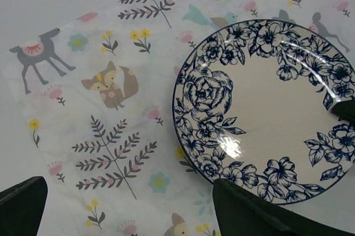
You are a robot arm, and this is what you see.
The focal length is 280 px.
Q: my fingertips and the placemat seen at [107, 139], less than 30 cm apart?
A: yes
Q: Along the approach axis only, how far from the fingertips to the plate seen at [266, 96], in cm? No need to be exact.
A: approx. 19 cm
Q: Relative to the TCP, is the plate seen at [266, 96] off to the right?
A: yes
